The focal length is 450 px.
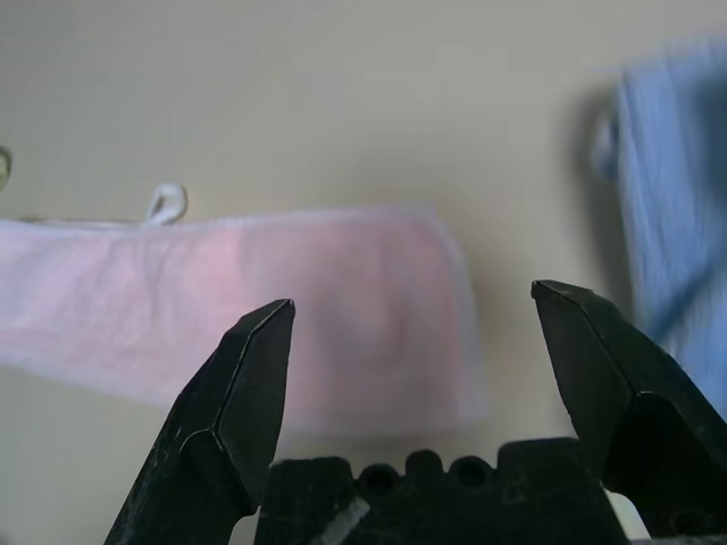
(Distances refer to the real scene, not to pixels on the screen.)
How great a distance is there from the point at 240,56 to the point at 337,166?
0.13 m

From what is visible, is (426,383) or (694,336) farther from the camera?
(426,383)

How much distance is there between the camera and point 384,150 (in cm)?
23.7

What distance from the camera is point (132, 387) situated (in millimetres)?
248

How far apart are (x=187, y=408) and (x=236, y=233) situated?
19.0 centimetres

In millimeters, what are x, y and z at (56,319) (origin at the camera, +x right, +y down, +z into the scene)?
(-195, 30, 286)

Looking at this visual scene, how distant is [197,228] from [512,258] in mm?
181

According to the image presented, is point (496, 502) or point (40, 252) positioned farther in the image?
point (40, 252)

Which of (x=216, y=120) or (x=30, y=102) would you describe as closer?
(x=216, y=120)

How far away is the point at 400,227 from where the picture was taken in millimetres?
220

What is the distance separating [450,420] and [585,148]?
133 mm

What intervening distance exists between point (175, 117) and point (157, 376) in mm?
181

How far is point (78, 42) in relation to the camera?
40.0 cm

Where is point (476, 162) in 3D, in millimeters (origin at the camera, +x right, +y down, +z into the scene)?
(57, -53, 215)

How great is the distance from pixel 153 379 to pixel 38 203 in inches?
8.10

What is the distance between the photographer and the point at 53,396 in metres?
0.27

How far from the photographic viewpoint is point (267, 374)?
0.10 meters

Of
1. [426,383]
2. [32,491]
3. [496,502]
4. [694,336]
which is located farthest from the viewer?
[32,491]

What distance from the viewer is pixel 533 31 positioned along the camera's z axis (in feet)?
0.73

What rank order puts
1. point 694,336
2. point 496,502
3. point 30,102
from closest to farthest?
point 496,502
point 694,336
point 30,102

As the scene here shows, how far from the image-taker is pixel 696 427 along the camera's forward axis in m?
0.07

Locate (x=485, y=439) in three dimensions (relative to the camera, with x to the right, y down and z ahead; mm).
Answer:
(51, 67, 179)

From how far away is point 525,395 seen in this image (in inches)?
7.03
